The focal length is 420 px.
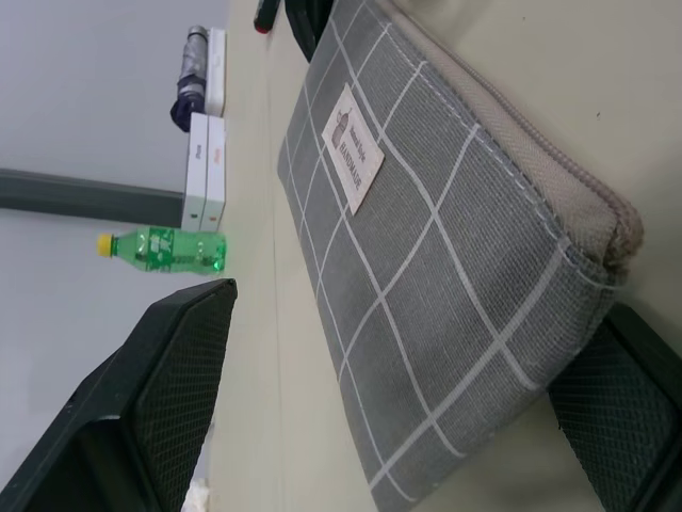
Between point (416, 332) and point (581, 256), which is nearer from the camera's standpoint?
point (581, 256)

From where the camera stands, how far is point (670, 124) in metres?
0.07

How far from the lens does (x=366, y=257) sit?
0.14m

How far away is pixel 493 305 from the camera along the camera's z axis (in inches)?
3.30

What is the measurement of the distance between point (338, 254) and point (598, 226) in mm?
104

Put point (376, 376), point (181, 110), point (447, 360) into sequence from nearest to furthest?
point (447, 360)
point (376, 376)
point (181, 110)

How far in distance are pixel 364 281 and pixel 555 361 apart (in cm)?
7.6

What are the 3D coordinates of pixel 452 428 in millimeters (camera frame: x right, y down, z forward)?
(25, 38, 94)

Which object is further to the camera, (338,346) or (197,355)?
(338,346)

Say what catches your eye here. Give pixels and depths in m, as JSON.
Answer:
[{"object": "pouch", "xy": [448, 321], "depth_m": 0.097}, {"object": "label", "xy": [352, 149], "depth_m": 0.160}]

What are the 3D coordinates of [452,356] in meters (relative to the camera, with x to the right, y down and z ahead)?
(0.026, 0.022, 0.095)

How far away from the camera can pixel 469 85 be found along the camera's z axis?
10.4 cm

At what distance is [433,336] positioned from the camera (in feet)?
0.34

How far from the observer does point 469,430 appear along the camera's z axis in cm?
9.0

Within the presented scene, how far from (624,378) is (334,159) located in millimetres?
134

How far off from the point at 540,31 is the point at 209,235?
524 mm

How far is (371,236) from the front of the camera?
0.14 meters

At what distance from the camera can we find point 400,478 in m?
0.12
